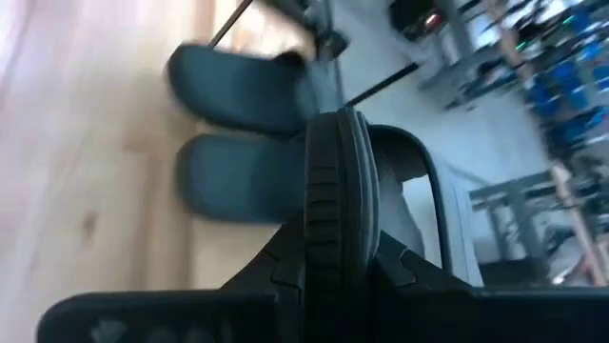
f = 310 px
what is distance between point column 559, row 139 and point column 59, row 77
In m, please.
Estimated: 6.963 m.

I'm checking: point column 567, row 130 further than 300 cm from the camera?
Yes.

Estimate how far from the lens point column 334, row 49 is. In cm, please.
Around 57.1 cm.

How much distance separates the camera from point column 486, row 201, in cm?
277.4 cm, roughly.

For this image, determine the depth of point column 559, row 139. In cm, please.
537.2 cm or so.

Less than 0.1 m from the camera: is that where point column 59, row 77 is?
No.

